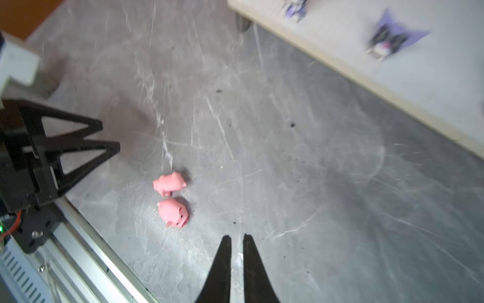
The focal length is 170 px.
1. How far should the jaws open to grab the pink pig seen at 172,210, in centimetres? No need to be exact.
4 centimeters.
2. What distance separates the pink pig seen at 172,210 from the camera, in centimetres? No need to be exact.
25 centimeters.
